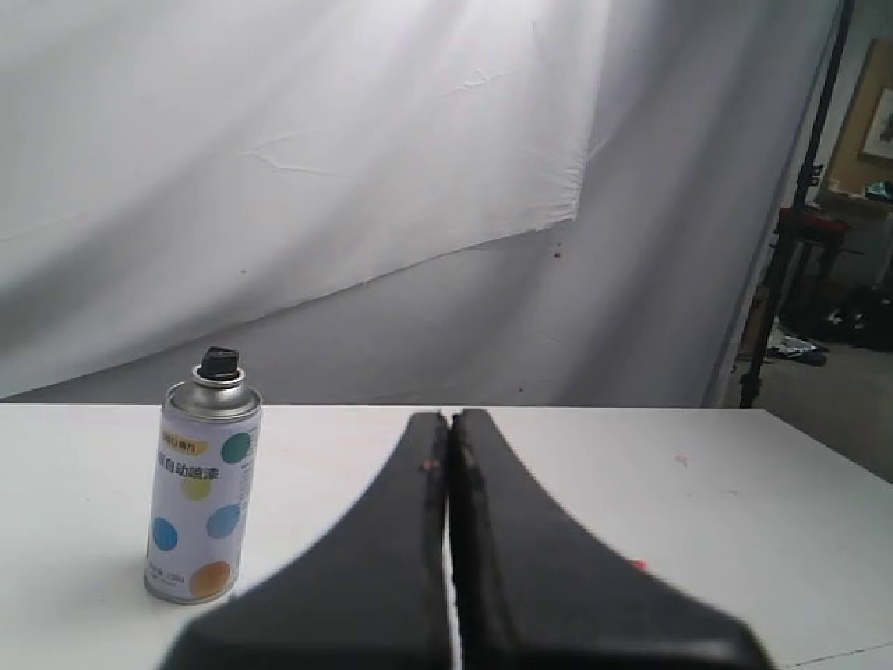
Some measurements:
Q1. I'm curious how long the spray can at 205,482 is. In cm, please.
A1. 16.4 centimetres

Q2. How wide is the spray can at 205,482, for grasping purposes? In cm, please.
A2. 5.9 centimetres

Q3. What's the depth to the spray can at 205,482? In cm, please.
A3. 42.2 centimetres

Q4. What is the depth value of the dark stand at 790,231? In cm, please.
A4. 130.4 centimetres

